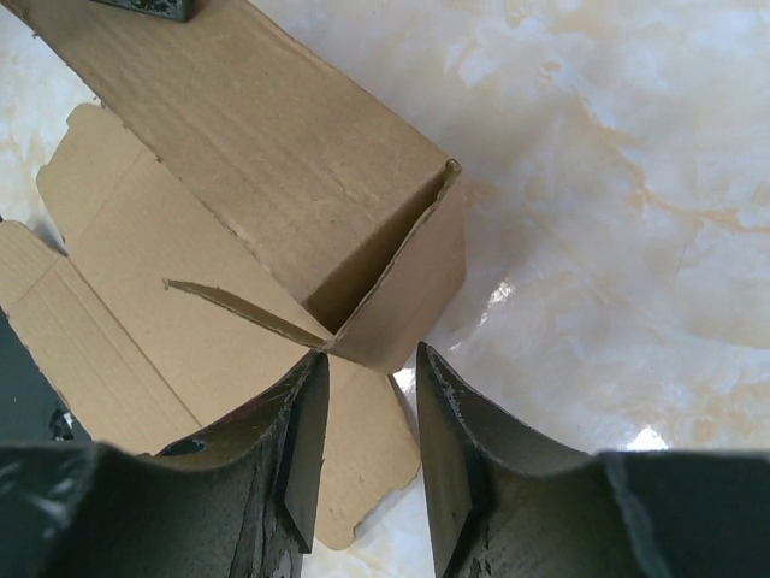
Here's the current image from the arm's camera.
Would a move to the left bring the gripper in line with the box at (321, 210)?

Yes.

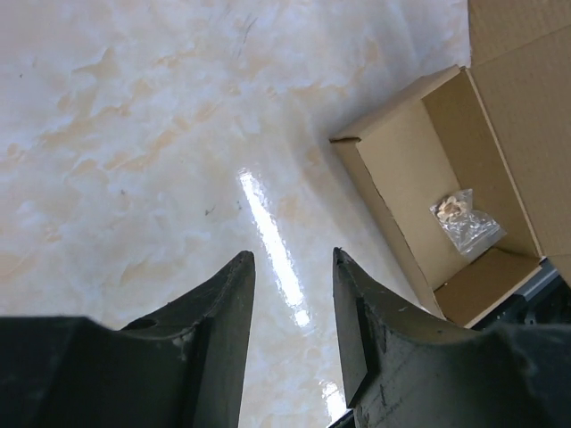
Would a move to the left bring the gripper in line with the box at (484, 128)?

No.

